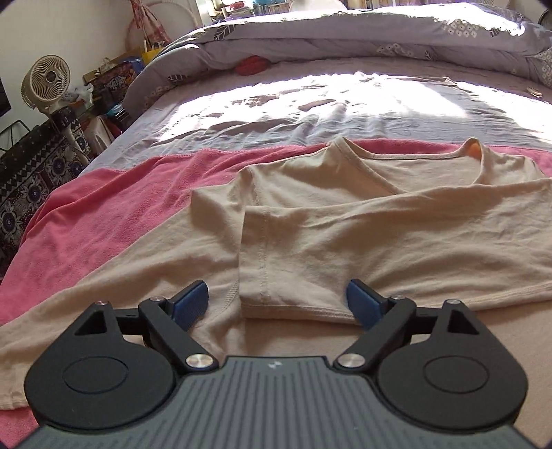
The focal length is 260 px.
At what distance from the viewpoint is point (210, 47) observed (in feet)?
2.075

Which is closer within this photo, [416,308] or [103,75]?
[416,308]

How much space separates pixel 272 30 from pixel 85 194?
26.17 inches

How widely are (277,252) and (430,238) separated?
0.103 metres

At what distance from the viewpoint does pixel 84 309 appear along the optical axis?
160 mm

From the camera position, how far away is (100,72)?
1272 mm

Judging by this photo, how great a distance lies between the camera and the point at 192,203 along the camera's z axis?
0.715ft

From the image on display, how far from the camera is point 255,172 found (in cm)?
23.5

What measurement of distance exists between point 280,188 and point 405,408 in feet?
0.657

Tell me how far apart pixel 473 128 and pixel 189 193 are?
0.399 meters

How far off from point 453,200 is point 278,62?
69.3cm

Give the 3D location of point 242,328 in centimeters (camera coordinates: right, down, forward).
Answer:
(-2.0, 5.8, 13.6)

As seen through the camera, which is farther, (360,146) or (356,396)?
(360,146)

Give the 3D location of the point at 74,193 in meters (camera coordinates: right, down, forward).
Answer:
(-0.306, -0.048, 0.297)

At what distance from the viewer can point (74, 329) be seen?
6.1 centimetres

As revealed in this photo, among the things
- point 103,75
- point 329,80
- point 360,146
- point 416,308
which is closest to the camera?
point 416,308

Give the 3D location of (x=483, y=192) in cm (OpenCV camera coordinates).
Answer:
(17.5, -2.8, 16.5)

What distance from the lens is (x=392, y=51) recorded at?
59.4 cm

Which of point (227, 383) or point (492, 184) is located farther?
point (492, 184)

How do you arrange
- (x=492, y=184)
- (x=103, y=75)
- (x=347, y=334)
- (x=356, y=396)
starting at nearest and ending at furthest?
(x=356, y=396) < (x=347, y=334) < (x=492, y=184) < (x=103, y=75)

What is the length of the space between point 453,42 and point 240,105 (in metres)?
0.701

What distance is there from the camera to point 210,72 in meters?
0.675

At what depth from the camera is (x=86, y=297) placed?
16.5cm
